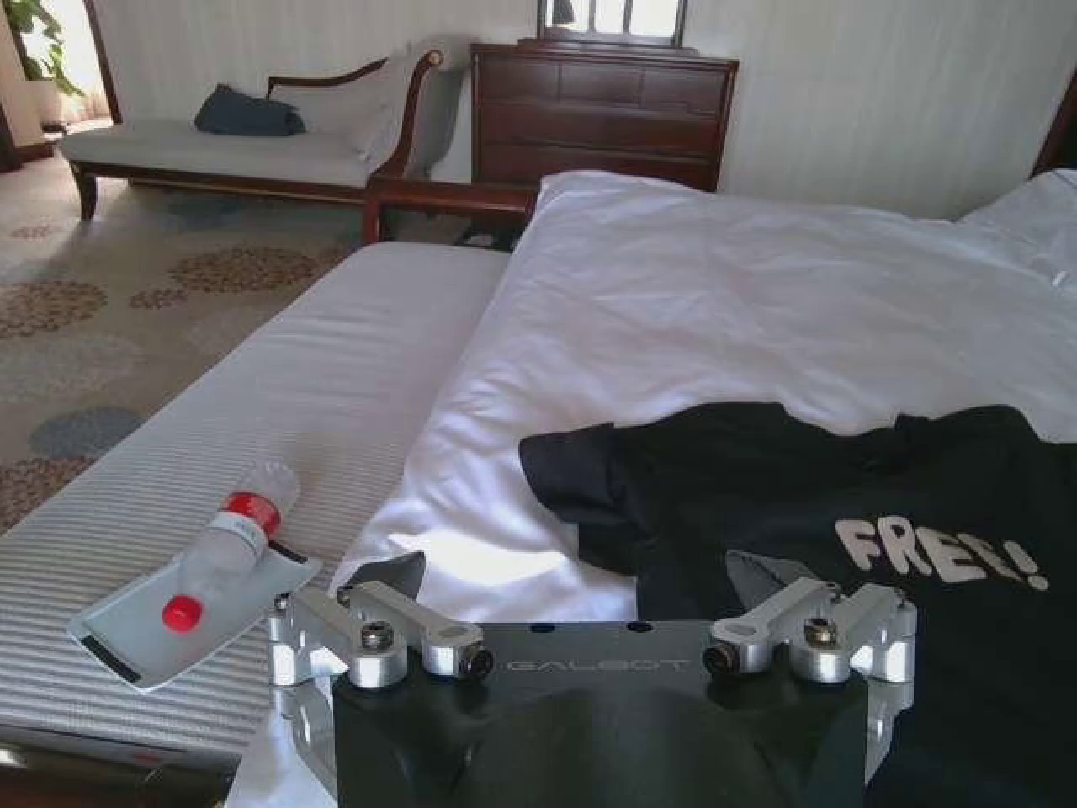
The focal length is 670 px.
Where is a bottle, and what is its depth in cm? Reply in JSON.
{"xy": [222, 556], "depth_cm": 66.2}
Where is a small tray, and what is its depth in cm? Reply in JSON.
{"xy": [122, 630], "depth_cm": 62.2}
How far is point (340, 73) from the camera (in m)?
3.406
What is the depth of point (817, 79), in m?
3.146
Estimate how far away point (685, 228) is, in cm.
131.0
